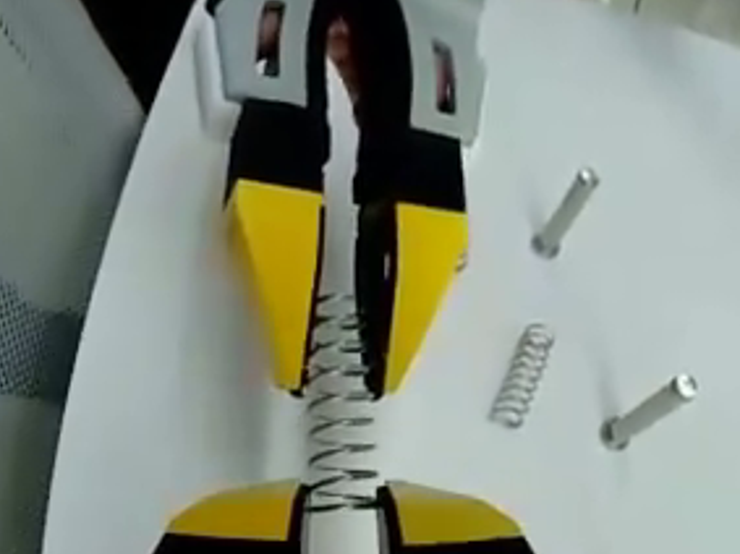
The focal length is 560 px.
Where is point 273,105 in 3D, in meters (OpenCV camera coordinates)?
(-0.023, -0.042, 0.131)

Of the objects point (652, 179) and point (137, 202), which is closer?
point (137, 202)

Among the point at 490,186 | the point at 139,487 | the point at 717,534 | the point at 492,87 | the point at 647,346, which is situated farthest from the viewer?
the point at 492,87

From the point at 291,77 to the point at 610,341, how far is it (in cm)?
23.6

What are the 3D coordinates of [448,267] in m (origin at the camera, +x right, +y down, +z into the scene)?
(0.020, -0.002, 0.142)

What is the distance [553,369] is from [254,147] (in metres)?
0.20

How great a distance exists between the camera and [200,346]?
0.782 ft

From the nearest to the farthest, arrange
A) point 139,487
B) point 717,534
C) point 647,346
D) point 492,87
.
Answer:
1. point 139,487
2. point 717,534
3. point 647,346
4. point 492,87

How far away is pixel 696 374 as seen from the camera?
28.8 centimetres

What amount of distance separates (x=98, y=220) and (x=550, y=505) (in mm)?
270

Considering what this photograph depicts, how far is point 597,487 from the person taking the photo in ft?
0.77

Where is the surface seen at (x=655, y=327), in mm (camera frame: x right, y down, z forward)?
(172, 31, 302)

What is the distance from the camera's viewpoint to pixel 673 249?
352 millimetres

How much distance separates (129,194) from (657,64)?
0.58 m

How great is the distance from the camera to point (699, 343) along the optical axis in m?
0.30

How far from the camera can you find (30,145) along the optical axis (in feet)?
0.73

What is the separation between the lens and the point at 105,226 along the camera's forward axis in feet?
0.92

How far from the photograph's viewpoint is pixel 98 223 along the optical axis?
0.28 meters

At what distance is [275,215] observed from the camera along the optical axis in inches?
5.04

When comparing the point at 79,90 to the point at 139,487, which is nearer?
the point at 139,487

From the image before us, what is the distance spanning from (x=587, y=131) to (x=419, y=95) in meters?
0.32

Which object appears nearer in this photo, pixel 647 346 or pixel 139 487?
pixel 139 487

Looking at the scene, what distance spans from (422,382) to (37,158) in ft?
0.70
